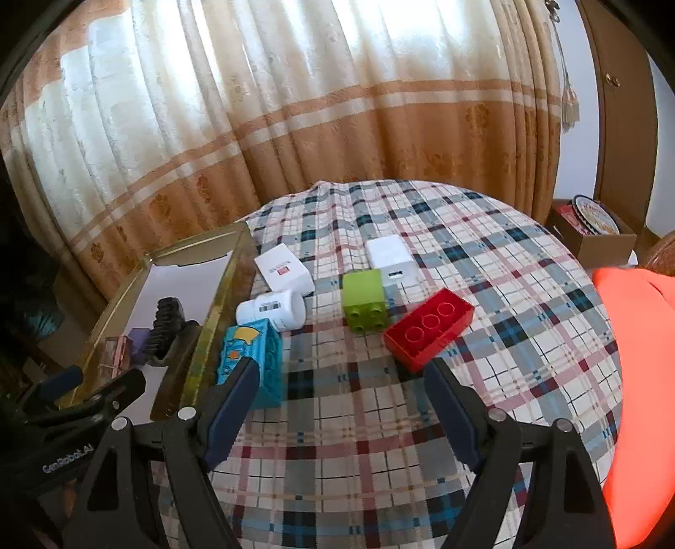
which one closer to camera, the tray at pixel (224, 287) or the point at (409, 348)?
It's the point at (409, 348).
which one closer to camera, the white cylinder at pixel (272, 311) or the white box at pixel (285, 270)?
It's the white cylinder.
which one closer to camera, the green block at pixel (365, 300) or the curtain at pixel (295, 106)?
It's the green block.
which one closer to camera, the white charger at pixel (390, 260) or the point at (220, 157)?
It's the white charger at pixel (390, 260).
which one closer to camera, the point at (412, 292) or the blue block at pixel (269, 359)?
It's the blue block at pixel (269, 359).
